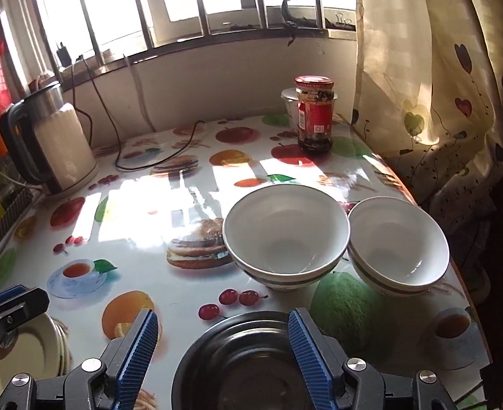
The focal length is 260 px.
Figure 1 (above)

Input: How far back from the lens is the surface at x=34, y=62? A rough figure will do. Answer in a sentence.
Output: The range from the camera to the surface at x=34, y=62 is 51 cm.
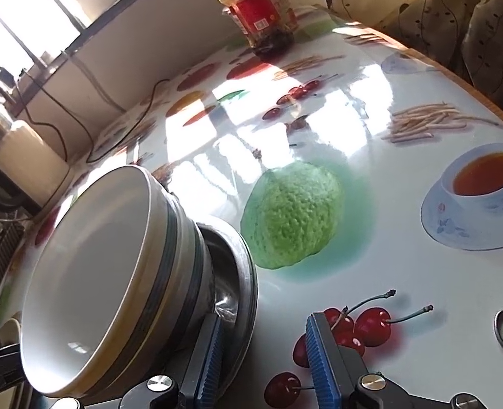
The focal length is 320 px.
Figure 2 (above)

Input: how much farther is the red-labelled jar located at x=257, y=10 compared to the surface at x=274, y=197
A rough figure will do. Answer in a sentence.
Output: Seen from the camera, the red-labelled jar located at x=257, y=10 lies further off than the surface at x=274, y=197 by about 15 cm.
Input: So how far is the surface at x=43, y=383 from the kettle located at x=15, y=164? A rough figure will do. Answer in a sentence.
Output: Measured point to point, the surface at x=43, y=383 and the kettle located at x=15, y=164 are 55 cm apart.
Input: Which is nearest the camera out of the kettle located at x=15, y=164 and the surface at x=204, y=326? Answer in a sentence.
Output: From the camera's viewpoint, the closer of the kettle located at x=15, y=164 and the surface at x=204, y=326 is the surface at x=204, y=326.
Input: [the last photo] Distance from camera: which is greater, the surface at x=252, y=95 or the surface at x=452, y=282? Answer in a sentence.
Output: Of the two, the surface at x=252, y=95 and the surface at x=452, y=282, the farther is the surface at x=252, y=95.
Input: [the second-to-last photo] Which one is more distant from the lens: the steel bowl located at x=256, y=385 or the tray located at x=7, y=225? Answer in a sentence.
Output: Of the steel bowl located at x=256, y=385 and the tray located at x=7, y=225, the more distant from the viewpoint is the tray.
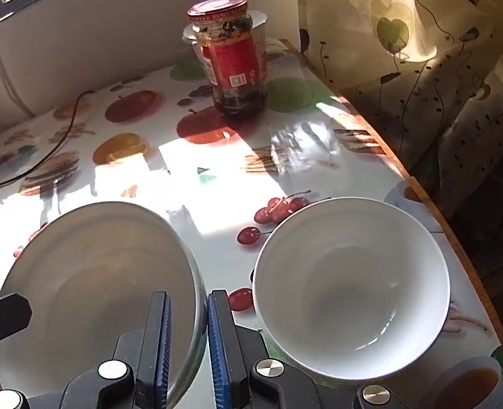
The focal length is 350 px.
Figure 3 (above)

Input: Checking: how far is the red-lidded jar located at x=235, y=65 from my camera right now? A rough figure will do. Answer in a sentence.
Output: The distance from the camera to the red-lidded jar located at x=235, y=65 is 35 cm.
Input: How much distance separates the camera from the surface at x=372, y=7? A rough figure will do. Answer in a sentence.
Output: Along the camera's viewing axis, the surface at x=372, y=7 is 39 cm out.
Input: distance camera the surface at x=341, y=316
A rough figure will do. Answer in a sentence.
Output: By my estimate, the surface at x=341, y=316 is 21 cm from the camera.
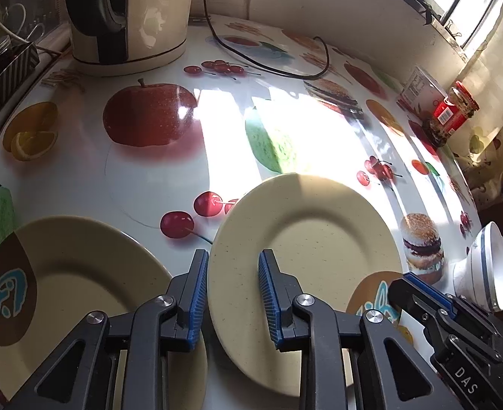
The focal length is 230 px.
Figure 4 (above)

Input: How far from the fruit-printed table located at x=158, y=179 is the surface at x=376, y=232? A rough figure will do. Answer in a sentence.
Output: The distance from the surface at x=376, y=232 to the fruit-printed table located at x=158, y=179 is 16 cm.
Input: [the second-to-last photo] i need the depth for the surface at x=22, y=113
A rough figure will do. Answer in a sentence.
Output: By my estimate, the surface at x=22, y=113 is 53 cm from the camera.
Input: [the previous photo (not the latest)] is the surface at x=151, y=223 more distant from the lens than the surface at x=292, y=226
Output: no
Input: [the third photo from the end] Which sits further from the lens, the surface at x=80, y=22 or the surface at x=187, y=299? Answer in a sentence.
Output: Given the surface at x=187, y=299 and the surface at x=80, y=22, the farther one from the lens is the surface at x=80, y=22.
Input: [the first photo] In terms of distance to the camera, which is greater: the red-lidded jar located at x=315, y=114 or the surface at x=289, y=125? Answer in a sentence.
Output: Of the red-lidded jar located at x=315, y=114 and the surface at x=289, y=125, the one sitting further away is the surface at x=289, y=125.
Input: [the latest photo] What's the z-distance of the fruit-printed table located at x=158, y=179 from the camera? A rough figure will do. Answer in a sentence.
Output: The camera is separated from the fruit-printed table located at x=158, y=179 by 14 cm.
